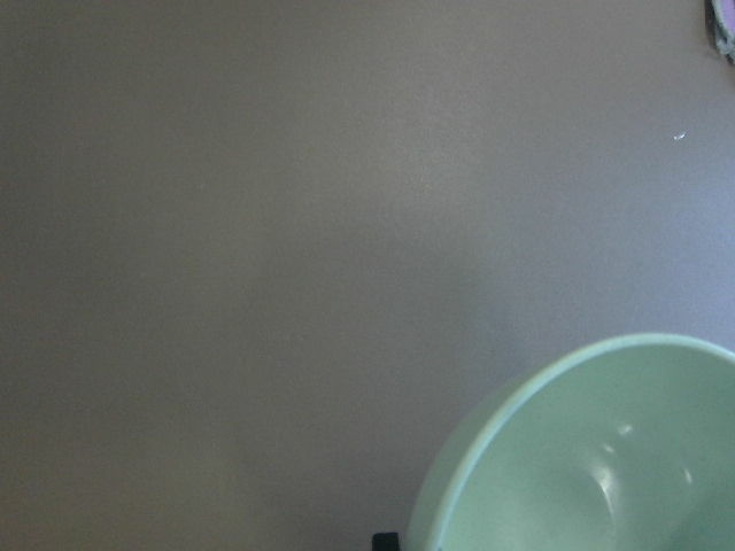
Q: How much more distant from the viewpoint is the surface at <451, 272> than the surface at <47, 341>, in centimeters?
A: 5.6 centimeters
Q: the surface at <151, 216> further than 30 centimeters from cam
(yes/no)
A: No
Q: Estimate the distance from the camera to the surface at <89, 455>. Use centimeters.
A: 19.2 centimeters
Q: How far away does the surface at <131, 157> sit from the point where this was shot, in centimeters?
A: 21.9 centimeters
Q: From where this photo was taken, how far away is the surface at <106, 363>, in centimeters?
A: 20.0 centimeters
Q: Depth reading at the surface at <639, 425>, in centimeters?
A: 19.5 centimeters
